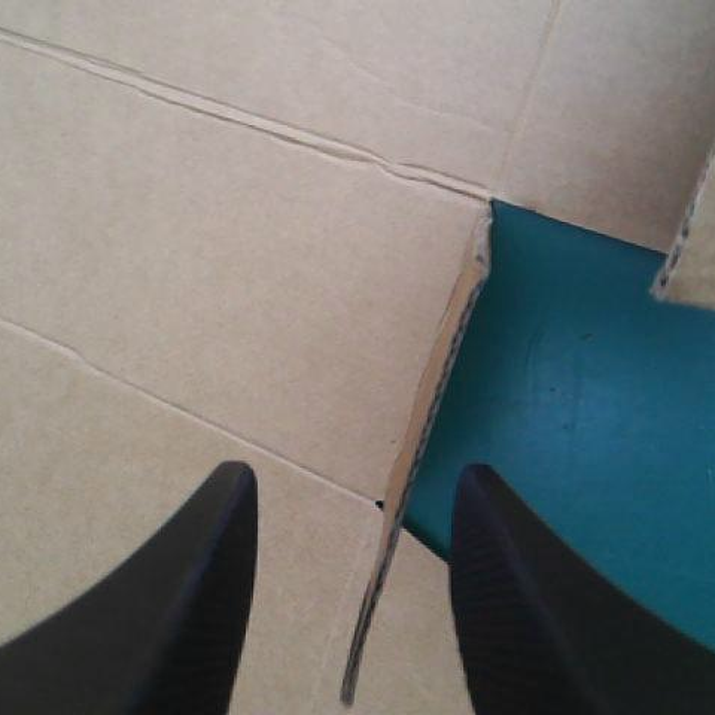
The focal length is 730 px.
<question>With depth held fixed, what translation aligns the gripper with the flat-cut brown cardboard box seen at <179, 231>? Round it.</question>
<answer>Shift it 6 centimeters left and 1 centimeter up.</answer>
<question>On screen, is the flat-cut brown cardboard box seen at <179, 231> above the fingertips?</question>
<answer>Yes.</answer>
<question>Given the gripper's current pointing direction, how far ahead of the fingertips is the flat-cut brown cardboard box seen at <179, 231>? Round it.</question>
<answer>It's 14 centimeters.</answer>
